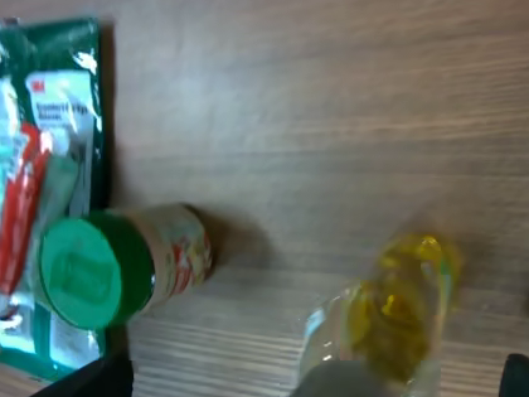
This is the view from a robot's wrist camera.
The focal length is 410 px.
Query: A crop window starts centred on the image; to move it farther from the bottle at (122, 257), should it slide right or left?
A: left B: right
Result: B
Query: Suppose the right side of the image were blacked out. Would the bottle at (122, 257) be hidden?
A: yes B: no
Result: B
